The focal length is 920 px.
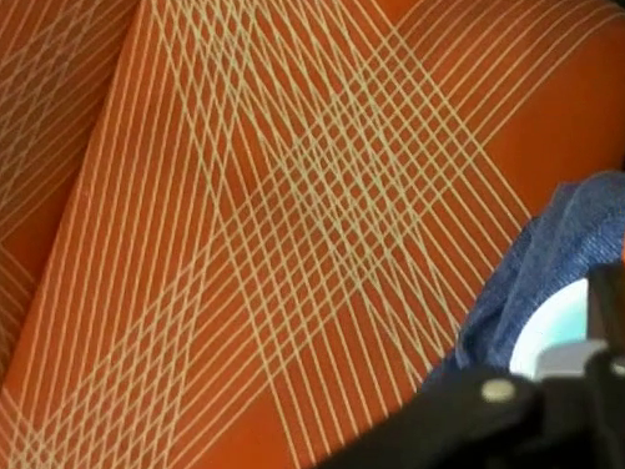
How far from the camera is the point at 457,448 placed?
106 mm

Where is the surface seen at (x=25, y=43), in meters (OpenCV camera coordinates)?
(-0.251, -0.172, 0.884)

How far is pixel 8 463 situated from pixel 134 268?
0.247 metres

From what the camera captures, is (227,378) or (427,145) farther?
(227,378)

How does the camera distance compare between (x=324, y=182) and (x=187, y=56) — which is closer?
(x=324, y=182)

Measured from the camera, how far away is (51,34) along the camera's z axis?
89.8cm

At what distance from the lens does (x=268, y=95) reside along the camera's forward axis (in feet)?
2.895

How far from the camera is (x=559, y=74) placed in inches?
30.78

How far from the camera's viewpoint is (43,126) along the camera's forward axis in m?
0.928

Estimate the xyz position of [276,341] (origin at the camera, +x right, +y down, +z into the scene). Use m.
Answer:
(-0.031, 0.099, 0.868)

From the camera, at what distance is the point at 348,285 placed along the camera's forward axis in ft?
2.748

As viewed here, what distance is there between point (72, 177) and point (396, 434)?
35.48 inches

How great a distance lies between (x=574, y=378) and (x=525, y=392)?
0.61 inches

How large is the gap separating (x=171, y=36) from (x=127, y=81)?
0.064 m

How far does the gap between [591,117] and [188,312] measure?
42.2 centimetres

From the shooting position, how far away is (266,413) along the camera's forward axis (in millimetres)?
869

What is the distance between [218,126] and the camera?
904 millimetres

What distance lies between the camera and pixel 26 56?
889 mm

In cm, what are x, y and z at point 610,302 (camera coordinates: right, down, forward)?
(4.9, 1.1, 14.5)

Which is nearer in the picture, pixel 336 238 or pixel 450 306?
pixel 450 306

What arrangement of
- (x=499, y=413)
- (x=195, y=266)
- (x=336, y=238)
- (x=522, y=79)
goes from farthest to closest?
(x=195, y=266) > (x=336, y=238) > (x=522, y=79) > (x=499, y=413)

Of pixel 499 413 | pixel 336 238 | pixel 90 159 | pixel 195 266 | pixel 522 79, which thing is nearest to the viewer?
pixel 499 413

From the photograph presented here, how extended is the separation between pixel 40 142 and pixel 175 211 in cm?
14.0
